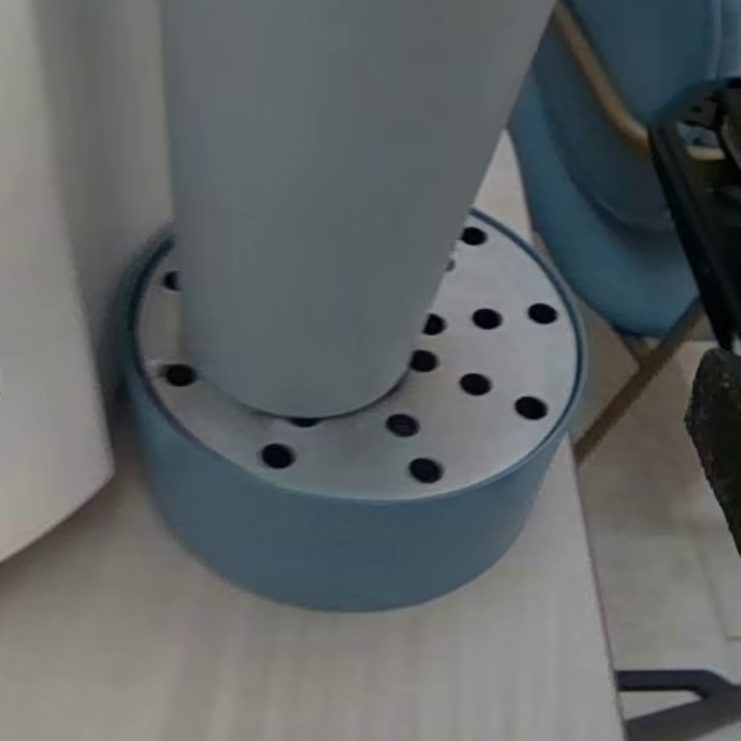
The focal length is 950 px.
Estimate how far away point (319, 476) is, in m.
0.226
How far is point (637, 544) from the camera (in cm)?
112.8
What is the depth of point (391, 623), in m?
0.254
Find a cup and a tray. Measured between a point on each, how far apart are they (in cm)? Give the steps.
Cup: at (346, 128), depth ≈ 17.2 cm
Tray: at (346, 507), depth ≈ 22.4 cm
Gap in the image plane ≈ 7.4 cm
Depth gap = 22.4 − 17.2 = 5.2 cm
Straight-line distance = √(gap in the image plane² + depth gap²) = √(7.4² + 5.2²) = 9.0 cm
